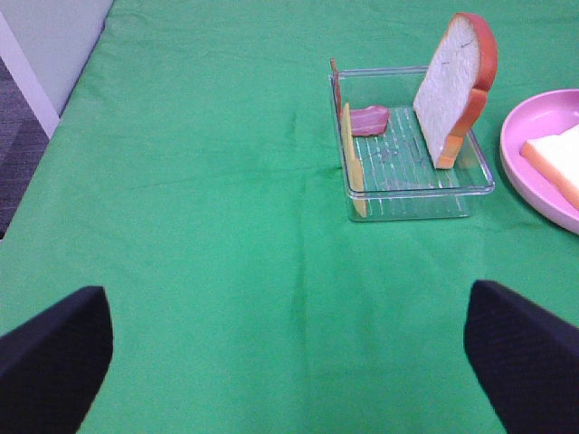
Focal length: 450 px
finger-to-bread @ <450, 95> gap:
39 cm
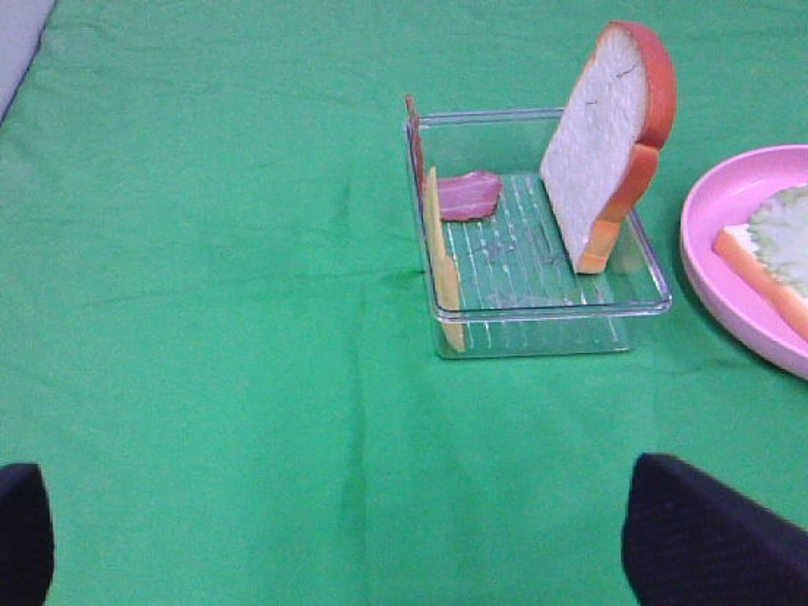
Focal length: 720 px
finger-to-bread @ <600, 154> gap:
39 cm
